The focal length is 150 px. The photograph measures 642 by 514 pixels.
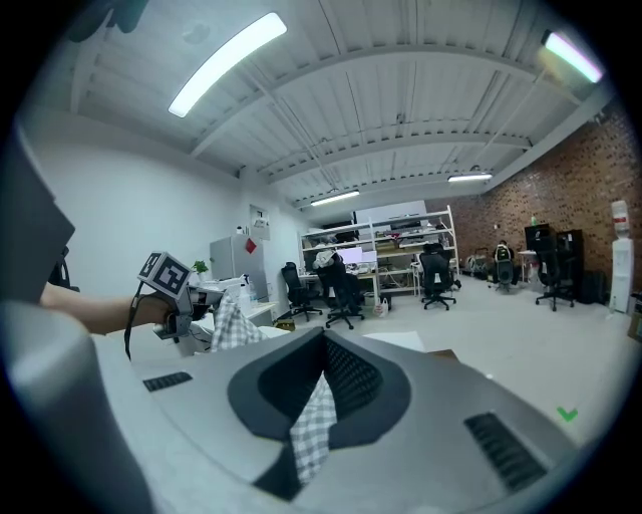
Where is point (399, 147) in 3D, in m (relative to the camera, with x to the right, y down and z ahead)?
(1.186, -1.711, 1.905)

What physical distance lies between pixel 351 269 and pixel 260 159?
274.9 cm

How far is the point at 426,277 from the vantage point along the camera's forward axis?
223.8cm

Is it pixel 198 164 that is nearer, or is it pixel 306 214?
pixel 198 164

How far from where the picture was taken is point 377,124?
1.650 metres

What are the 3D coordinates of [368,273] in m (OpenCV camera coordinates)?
(0.808, 0.317, 2.651)

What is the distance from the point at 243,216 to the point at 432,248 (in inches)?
124.02

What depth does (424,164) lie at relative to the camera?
2570 mm

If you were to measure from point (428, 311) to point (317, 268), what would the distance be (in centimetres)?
198.4

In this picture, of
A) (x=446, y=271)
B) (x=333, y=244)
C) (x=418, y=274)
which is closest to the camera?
(x=446, y=271)

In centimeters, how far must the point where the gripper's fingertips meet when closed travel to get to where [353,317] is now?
263.3

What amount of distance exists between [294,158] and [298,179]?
0.730 metres

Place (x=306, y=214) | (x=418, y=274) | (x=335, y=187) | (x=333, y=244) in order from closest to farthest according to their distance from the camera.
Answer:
(x=418, y=274) < (x=335, y=187) < (x=333, y=244) < (x=306, y=214)

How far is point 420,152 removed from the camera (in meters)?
2.199

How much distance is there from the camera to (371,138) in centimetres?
192.5

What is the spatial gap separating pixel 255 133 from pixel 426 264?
3.269 meters

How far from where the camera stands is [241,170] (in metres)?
2.267

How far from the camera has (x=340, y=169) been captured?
9.221 ft

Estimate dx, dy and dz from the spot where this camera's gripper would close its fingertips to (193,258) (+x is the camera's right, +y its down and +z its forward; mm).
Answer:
(-1599, -24, 1395)

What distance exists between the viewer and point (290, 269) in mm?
2958

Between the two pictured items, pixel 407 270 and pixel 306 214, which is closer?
pixel 407 270

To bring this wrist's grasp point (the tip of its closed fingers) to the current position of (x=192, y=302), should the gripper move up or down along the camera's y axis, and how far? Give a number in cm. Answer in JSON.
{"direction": "down", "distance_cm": 3.8}

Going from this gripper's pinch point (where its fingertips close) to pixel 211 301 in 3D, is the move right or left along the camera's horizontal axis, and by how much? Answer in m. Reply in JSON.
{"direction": "left", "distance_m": 0.236}

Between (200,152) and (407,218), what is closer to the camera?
(200,152)

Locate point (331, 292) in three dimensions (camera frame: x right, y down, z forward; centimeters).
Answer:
(11.3, 55.1, 222.2)

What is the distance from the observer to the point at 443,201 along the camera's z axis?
4495 millimetres

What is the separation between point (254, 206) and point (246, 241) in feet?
3.048
